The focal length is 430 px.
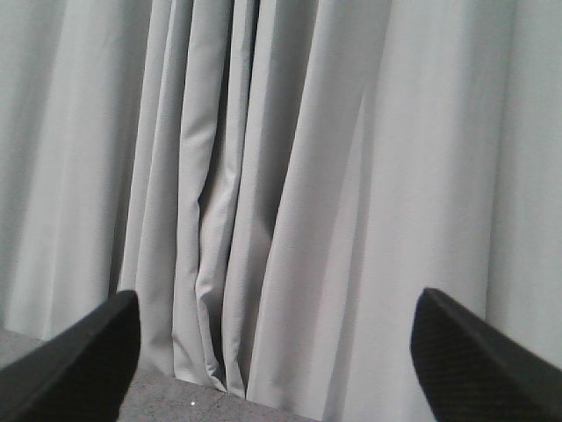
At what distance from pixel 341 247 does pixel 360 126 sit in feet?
0.543

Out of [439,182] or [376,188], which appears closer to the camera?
[439,182]

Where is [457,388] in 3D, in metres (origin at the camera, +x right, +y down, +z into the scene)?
(0.038, 0.041, 0.095)

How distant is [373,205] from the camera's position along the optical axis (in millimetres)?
574

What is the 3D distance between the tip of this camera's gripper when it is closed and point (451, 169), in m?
0.445

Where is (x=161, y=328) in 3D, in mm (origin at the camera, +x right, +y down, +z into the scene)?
(-176, 181, 620)

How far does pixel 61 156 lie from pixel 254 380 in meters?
0.465

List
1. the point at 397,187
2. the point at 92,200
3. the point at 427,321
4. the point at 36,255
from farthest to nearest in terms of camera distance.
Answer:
the point at 36,255
the point at 92,200
the point at 397,187
the point at 427,321

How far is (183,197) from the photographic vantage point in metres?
0.582

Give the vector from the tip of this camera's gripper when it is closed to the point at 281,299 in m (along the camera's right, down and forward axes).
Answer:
(-0.004, 0.096, 0.447)

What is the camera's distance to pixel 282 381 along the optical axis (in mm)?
576

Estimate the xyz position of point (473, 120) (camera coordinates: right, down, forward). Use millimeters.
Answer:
(222, -95, 507)

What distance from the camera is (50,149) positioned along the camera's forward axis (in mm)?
716

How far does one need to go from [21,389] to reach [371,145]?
54.4 cm

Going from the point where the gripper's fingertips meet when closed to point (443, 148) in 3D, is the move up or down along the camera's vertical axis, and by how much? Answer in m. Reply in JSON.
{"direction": "up", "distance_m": 0.096}

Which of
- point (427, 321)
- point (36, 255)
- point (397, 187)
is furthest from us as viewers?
point (36, 255)

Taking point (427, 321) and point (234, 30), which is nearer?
point (427, 321)

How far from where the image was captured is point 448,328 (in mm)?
98

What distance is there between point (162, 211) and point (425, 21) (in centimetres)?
42.6

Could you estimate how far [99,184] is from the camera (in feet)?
2.113

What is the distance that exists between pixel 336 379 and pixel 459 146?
33.7 cm

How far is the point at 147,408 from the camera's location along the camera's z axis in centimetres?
52.2

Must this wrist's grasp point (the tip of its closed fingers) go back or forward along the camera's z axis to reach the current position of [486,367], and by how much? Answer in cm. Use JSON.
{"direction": "back", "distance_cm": 3.4}

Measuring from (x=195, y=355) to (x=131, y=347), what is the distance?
0.527 metres

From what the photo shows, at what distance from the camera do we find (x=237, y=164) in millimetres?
571

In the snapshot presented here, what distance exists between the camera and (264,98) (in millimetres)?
557
